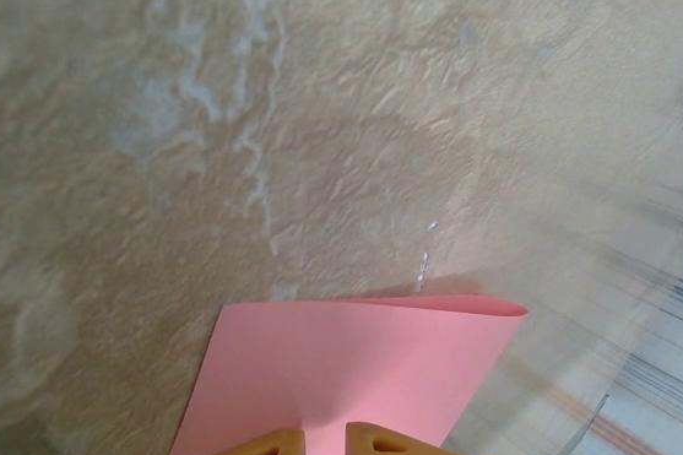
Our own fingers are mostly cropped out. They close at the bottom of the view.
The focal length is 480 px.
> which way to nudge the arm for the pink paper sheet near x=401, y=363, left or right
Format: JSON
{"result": "right"}
